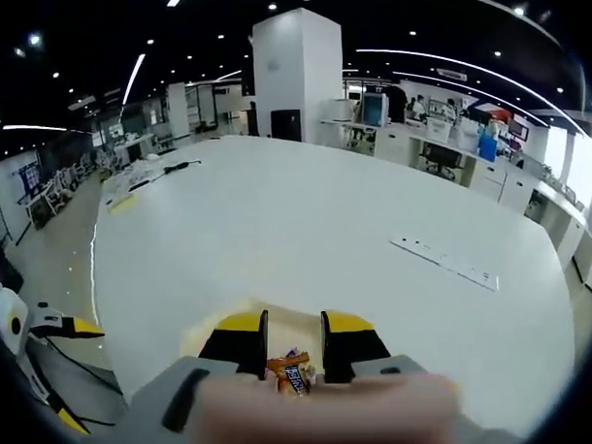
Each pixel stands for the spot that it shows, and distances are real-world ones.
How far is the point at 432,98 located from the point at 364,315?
23.626 feet

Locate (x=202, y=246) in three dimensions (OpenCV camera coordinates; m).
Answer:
(-0.206, 0.055, 0.417)

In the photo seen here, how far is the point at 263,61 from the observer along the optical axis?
96.65 inches

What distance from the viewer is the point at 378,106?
6.101 feet

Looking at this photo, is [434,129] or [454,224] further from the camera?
[434,129]

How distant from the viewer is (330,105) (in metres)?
2.361

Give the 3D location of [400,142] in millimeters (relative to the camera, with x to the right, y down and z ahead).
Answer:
(1142, -863, 1918)

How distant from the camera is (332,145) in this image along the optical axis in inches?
125.96

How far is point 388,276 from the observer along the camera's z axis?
0.333 metres

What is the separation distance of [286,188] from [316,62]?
2714mm

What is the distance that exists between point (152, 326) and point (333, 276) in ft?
1.067

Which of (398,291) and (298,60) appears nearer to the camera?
(398,291)

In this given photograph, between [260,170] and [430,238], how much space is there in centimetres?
65.3

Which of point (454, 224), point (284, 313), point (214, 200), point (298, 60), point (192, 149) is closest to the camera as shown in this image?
point (284, 313)

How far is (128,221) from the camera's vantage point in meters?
0.514

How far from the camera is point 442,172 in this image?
8.332ft

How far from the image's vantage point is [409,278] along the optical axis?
1.066 feet
